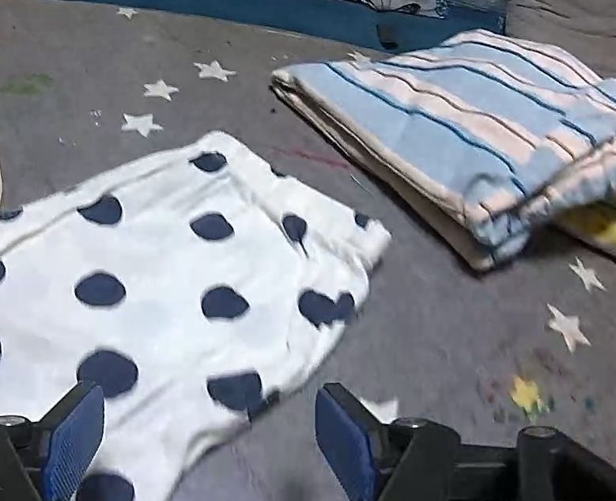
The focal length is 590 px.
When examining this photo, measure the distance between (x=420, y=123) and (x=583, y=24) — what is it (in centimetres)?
165.5

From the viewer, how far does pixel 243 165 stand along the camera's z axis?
12.08 inches

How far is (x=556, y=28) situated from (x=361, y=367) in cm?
173.9

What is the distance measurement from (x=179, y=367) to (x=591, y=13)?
6.160 feet

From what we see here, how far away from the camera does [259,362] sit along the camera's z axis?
0.23m

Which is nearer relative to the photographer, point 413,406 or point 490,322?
point 413,406

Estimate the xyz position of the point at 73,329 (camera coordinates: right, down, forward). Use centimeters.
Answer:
(-8.9, 3.1, 21.3)

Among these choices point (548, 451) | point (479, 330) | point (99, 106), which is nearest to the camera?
point (548, 451)

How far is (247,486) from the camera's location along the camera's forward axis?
7.65 inches

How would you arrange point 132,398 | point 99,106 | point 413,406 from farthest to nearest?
point 99,106, point 413,406, point 132,398

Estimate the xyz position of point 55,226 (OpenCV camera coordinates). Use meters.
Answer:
(-0.113, -0.011, 0.250)

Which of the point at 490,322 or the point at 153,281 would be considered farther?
the point at 490,322

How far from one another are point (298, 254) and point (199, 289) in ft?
0.17

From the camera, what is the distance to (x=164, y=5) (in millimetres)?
1302

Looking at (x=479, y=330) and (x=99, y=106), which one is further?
(x=99, y=106)

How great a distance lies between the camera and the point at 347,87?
0.37 meters

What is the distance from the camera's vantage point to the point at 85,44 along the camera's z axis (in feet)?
1.31

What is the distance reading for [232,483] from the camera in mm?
193

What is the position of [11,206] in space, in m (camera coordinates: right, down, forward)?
(-0.146, -0.022, 0.266)

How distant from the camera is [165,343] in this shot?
221mm

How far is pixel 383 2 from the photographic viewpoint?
158.5cm

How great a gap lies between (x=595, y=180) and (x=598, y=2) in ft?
5.58

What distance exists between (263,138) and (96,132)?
0.326 ft
